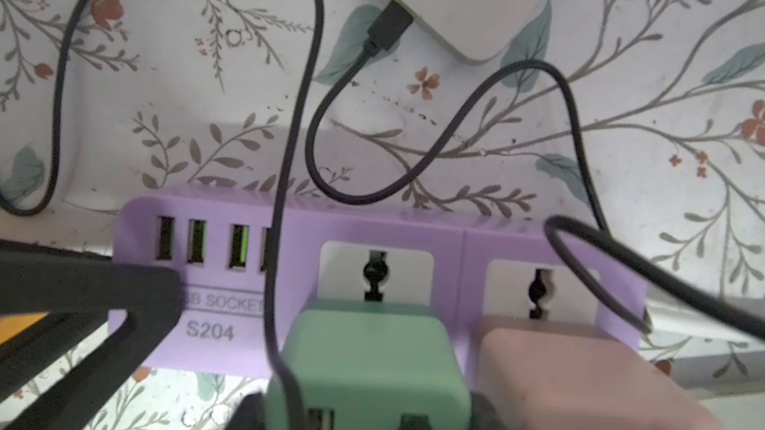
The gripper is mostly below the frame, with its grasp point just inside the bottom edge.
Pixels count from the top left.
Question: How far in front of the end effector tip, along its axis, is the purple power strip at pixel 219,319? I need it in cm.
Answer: 3.6 cm forward.

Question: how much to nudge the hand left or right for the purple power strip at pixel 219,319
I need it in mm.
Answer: Maybe 44 mm to the left.

